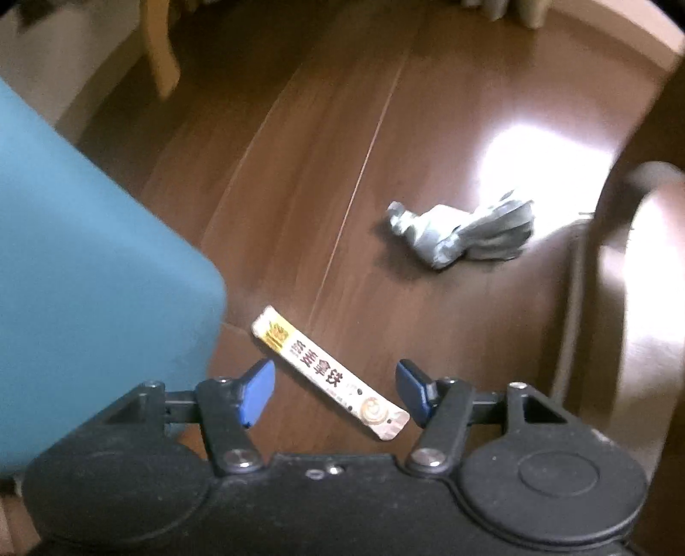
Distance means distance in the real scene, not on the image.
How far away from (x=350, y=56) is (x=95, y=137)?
0.504 m

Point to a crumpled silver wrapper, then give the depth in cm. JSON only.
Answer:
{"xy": [463, 233], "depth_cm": 26.0}

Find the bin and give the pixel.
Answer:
(86,278)

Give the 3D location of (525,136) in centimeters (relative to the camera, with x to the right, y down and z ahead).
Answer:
(21.9, -16.8, 29.1)

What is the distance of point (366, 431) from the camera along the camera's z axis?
24.5 centimetres

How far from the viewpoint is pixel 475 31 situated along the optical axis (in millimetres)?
353

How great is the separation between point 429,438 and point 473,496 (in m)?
0.021

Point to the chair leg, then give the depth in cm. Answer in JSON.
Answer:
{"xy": [160, 56], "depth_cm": 37.4}

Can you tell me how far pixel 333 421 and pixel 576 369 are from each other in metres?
0.215

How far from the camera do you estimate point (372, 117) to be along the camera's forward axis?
32.6 cm

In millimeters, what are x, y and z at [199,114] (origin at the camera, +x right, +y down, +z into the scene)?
(-195, -242, 384)

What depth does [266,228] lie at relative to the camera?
0.309 metres

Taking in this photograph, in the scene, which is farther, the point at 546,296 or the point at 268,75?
the point at 268,75

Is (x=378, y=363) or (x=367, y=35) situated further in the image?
(x=367, y=35)

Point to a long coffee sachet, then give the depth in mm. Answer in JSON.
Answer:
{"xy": [329, 372], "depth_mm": 255}

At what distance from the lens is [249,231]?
31.1cm

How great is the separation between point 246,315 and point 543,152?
364mm

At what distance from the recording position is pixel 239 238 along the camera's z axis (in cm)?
31.1

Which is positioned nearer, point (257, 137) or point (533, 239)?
point (533, 239)

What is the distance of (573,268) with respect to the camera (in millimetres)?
244

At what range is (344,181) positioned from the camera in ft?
1.015
